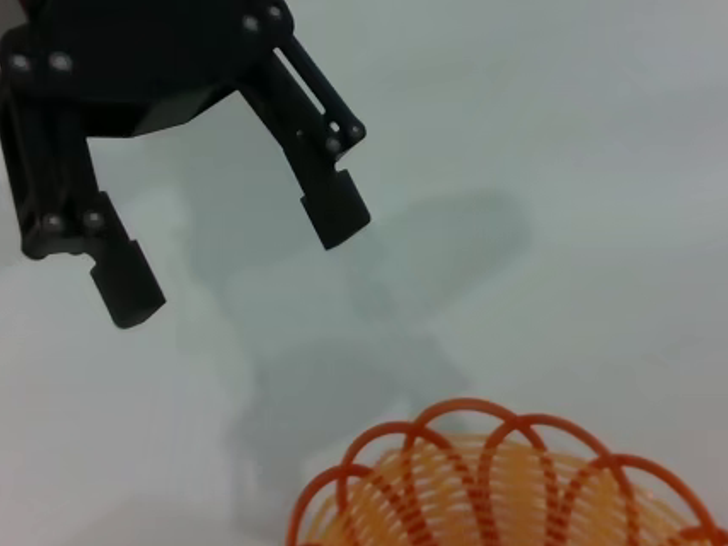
More than 50 cm between the camera and the surface at (169,38)? Return JSON.

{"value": false}

Figure out the depth difference between the surface at (309,278) and the closer surface at (69,168)
I need it in cm. Return JSON.

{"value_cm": 22.6}

What depth would a depth sensor at the camera report for the surface at (572,139), in cm? Return JSON.

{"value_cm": 54.0}

Tell me how far into the scene the surface at (271,222) sits, measured from the camera. I need it in cm. Return JSON.

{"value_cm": 49.4}

Depth to the surface at (86,372), please. I need it in cm. Return JSON.

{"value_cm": 42.3}

